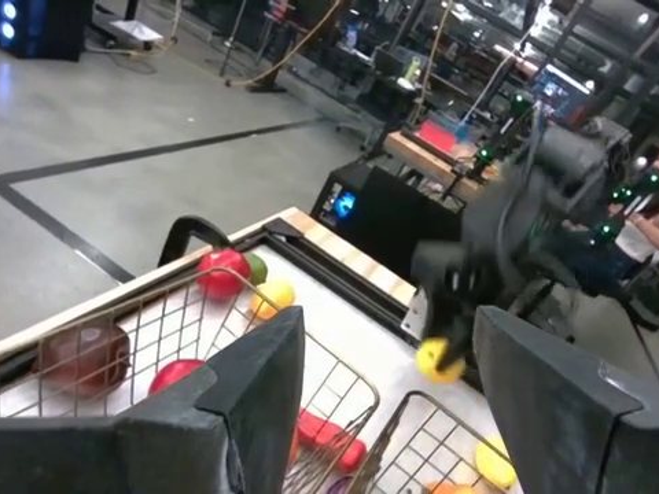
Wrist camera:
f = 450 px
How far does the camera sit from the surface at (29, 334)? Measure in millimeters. 475
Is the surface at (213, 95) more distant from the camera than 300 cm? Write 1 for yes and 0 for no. 1
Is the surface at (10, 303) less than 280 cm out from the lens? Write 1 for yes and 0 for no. 1
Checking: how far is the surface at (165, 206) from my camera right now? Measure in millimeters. 2339
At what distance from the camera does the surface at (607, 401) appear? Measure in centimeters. 5.9
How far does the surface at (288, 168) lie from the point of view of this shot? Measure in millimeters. 3544
